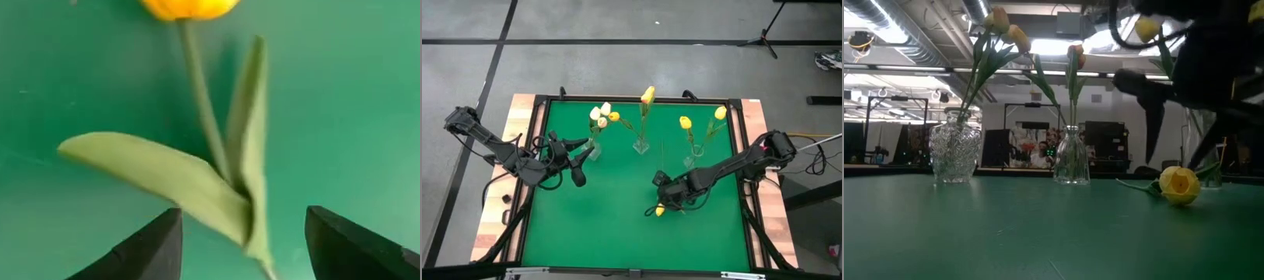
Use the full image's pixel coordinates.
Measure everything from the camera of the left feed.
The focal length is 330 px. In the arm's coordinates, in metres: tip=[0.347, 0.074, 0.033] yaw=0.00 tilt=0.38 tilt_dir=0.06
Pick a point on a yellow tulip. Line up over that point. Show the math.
Yellow tulip: pixel (207, 108)
Going straight down, the gripper lands at: (212, 198)
Error right in the image ≈ 0.000 m
Error up in the image ≈ 0.033 m
Image right, in the arm's axes = (cos(yaw), sin(yaw)) = (cos(0.00), sin(0.00)) = (1.000, 0.000)
Image up, in the arm's axes = (-sin(yaw), cos(yaw)) = (0.000, 1.000)
Move = error right × image right + error up × image up = 0.000 × (1.000, 0.000) + 0.033 × (0.000, 1.000) = (0.000, 0.033) m
Goal = tip + move = (0.347, 0.074) + (0.000, 0.033) = (0.347, 0.107) m
Length of the move = √(0.000² + 0.033²) = 0.033 m
Already lined up (within 0.02 m)? 0.033 ≥ 0.02, so no
